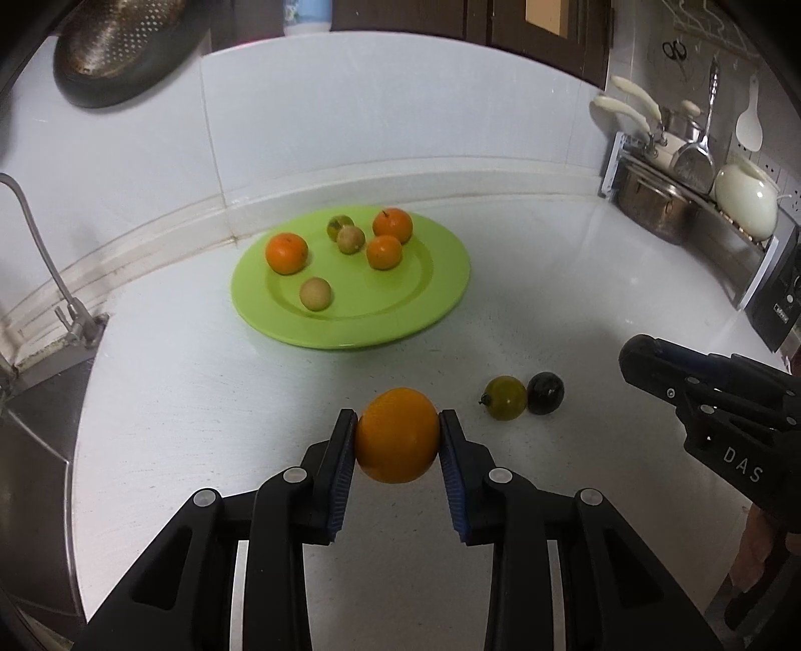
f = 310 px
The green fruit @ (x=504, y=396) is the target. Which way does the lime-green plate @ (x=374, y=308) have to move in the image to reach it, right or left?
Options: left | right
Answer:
right
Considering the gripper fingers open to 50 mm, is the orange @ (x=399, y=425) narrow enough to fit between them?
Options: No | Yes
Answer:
Yes
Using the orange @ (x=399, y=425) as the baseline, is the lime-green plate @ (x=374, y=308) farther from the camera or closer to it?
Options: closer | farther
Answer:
farther
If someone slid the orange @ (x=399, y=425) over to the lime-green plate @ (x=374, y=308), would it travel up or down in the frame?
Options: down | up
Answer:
up
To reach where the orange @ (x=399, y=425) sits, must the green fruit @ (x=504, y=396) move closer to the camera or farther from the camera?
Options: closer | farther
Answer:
closer
